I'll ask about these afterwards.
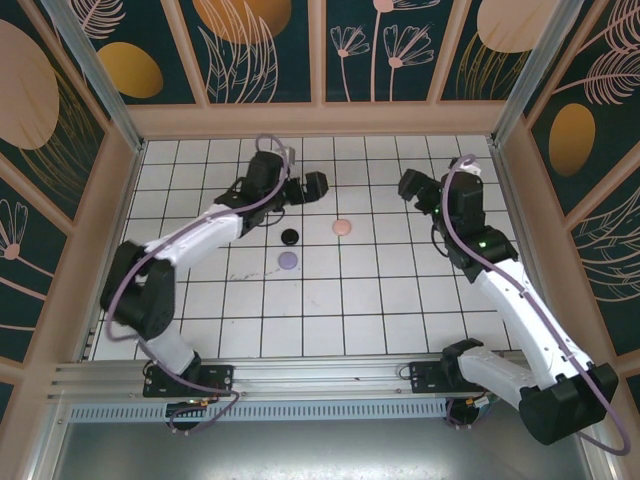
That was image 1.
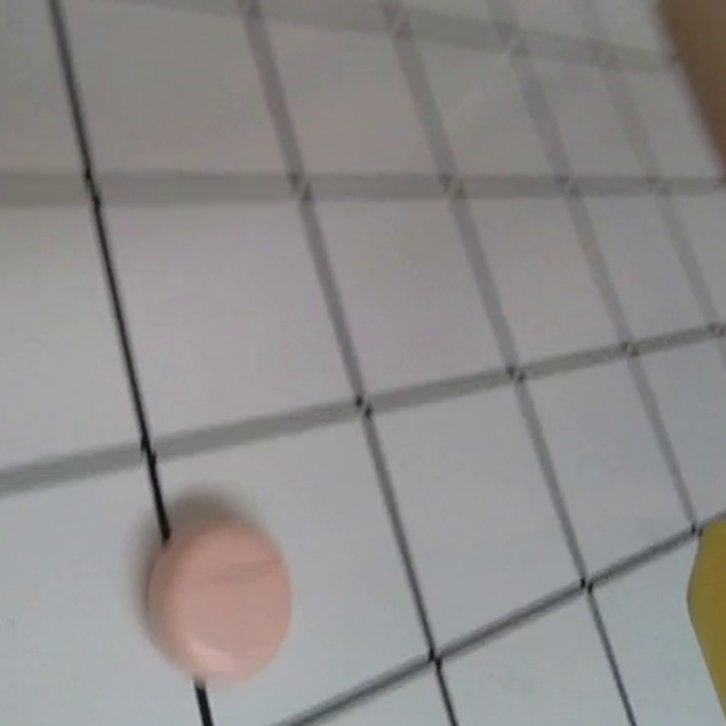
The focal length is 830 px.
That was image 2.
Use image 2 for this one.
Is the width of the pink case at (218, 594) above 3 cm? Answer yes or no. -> yes
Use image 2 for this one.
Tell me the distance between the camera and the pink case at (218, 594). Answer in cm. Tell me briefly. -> Maybe 27.1 cm.
